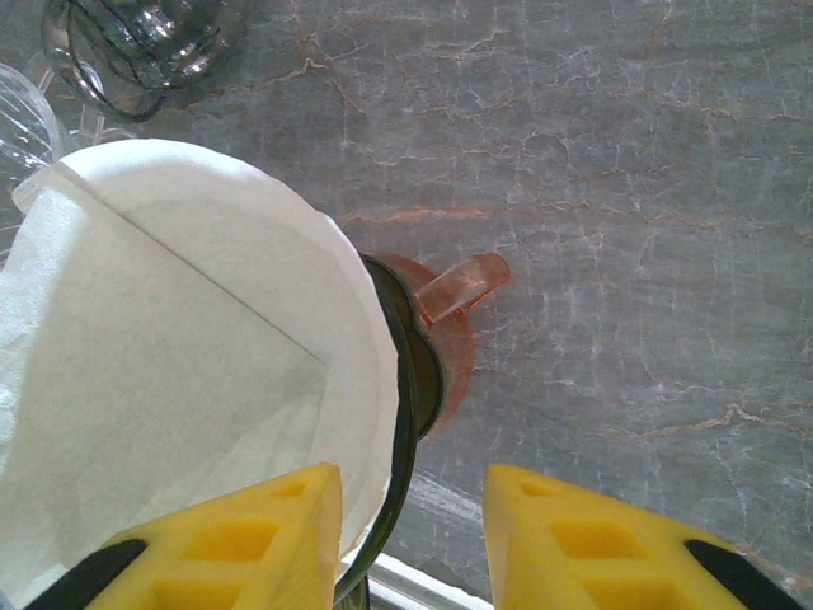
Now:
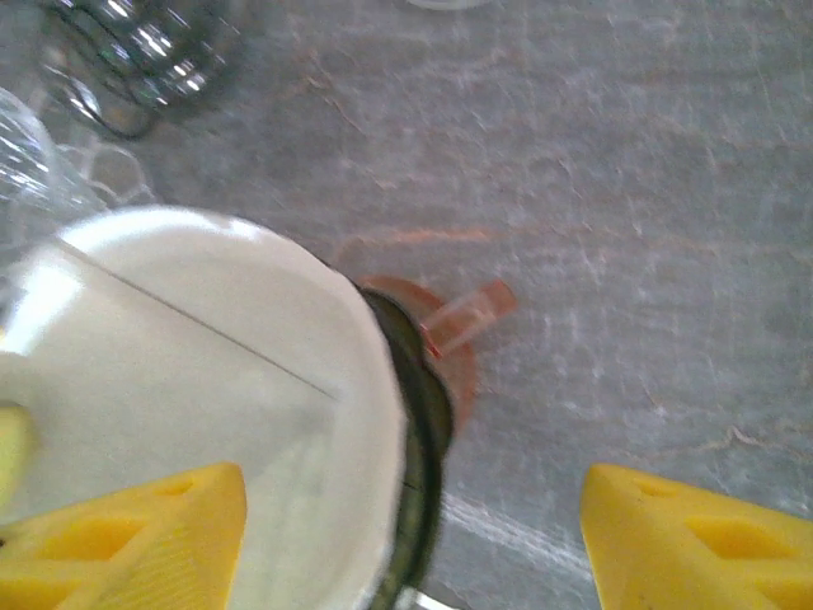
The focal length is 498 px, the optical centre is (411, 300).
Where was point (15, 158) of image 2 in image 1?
[24, 138]
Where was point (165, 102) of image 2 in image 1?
[170, 85]
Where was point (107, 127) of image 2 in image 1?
[115, 110]
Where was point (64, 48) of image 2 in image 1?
[69, 30]
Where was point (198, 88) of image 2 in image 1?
[202, 71]
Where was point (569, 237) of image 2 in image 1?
[567, 213]
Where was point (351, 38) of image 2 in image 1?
[351, 20]
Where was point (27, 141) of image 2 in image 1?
[34, 121]
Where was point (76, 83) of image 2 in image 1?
[84, 65]
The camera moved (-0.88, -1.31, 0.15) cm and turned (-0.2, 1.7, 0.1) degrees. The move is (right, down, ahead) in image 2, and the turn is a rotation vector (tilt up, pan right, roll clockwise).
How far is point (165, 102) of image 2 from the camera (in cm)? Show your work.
Same point in image 1: (170, 85)
Lens distortion: small
Without the rotation = (170, 85) rotated by (0.2, -1.7, -0.1) degrees = (151, 80)
Disparity in y = 80 - 102 = -22 px
Pixels from centre = 80 - 300 = -220 px
Depth = (focal length · move down - pixels from centre · move ahead) / disparity = (498 · (-1.31) - (-220) · 0.15) / (-22) = (-652.38 - (-33)) / (-22) = -619.38 / (-22) = 28.2 cm
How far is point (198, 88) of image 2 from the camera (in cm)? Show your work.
Same point in image 1: (202, 71)
Lens distortion: small
Without the rotation = (202, 71) rotated by (0.2, -1.7, -0.1) degrees = (184, 66)
Disparity in y = 66 - 88 = -22 px
Pixels from centre = 66 - 300 = -234 px
Depth = (focal length · move down - pixels from centre · move ahead) / disparity = (498 · (-1.31) - (-234) · 0.15) / (-22) = (-652.38 - (-35.1)) / (-22) = -617.28 / (-22) = 28.1 cm
